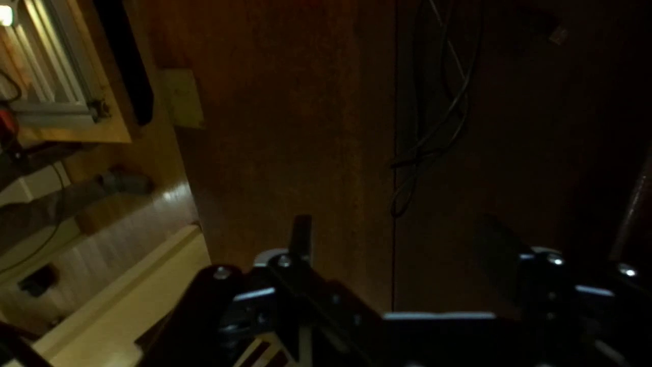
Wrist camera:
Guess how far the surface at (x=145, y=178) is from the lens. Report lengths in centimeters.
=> I'd say 173.7 cm.
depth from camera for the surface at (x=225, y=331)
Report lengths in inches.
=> Approximately 4.4 in.
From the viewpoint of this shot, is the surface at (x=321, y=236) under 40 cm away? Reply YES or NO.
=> NO
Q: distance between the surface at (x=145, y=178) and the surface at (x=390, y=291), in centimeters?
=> I get 155.0 cm.
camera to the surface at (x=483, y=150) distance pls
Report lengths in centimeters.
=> The depth is 37.1 cm.
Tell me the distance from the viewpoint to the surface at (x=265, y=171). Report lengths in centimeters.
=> That's 50.0 cm.
